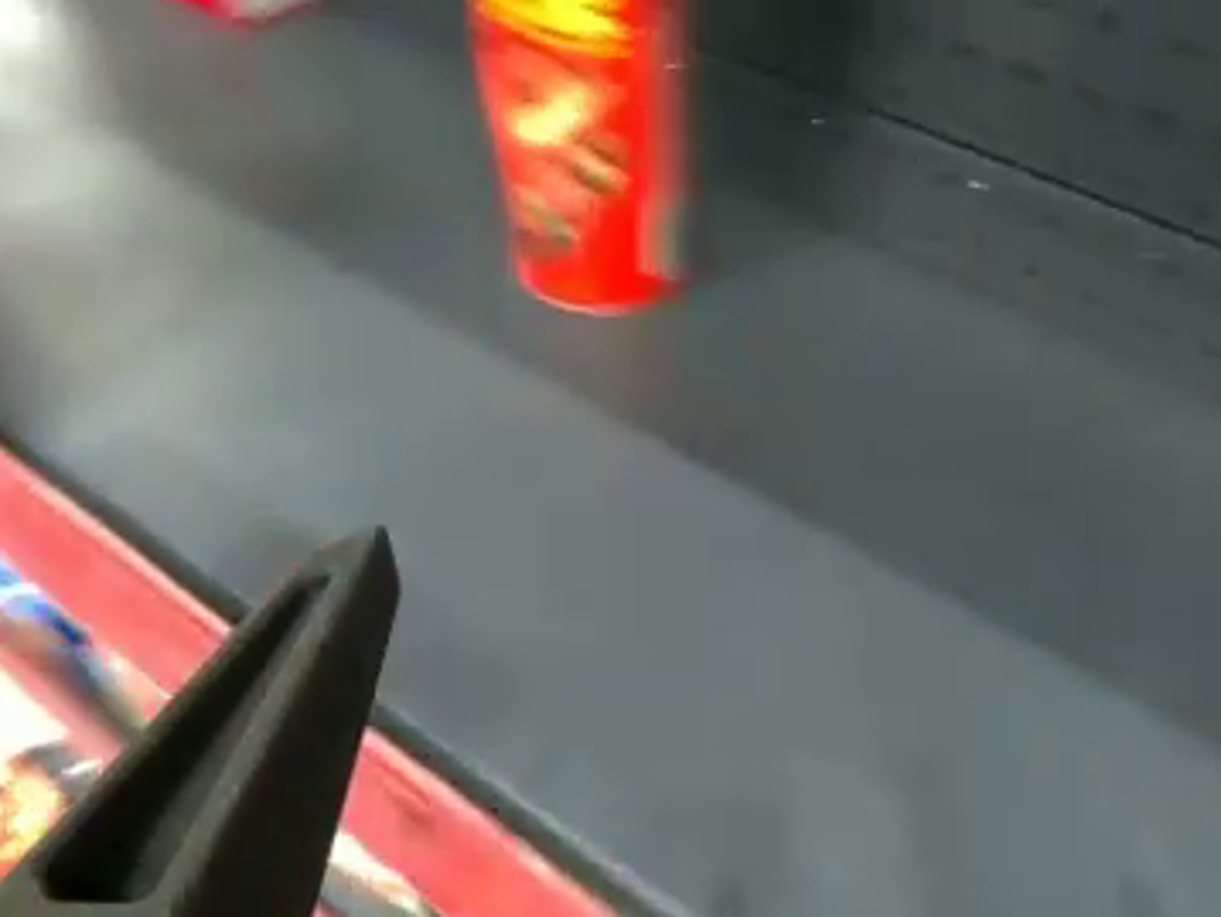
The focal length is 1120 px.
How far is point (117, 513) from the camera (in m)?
0.38
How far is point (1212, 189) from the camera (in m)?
0.45
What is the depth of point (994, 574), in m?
0.37
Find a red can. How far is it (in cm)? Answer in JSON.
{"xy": [578, 46], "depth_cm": 37.0}
